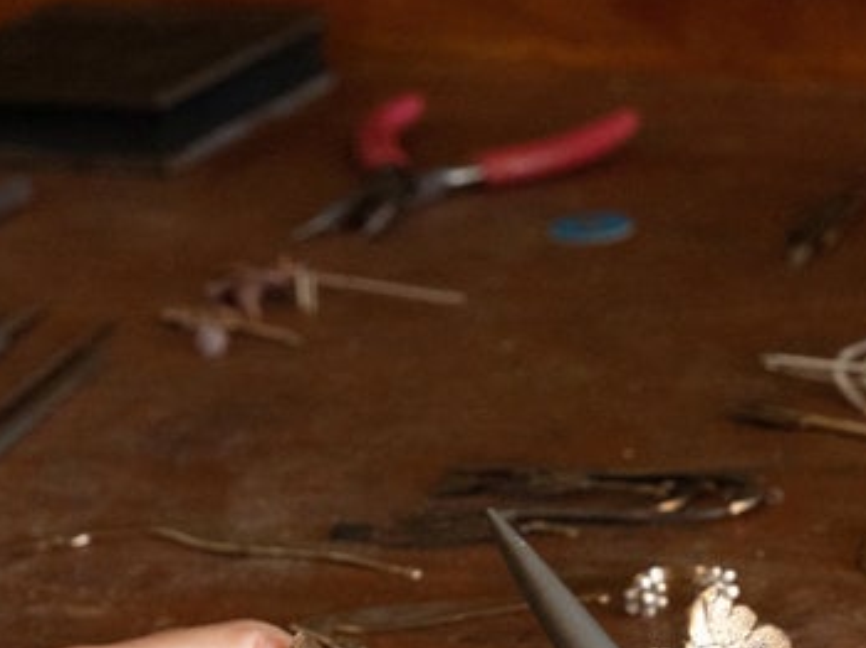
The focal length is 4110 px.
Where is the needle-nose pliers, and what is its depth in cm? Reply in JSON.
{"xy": [436, 181], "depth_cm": 134.2}
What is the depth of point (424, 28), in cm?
148.4
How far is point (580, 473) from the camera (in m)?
1.134
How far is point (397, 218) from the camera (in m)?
1.332
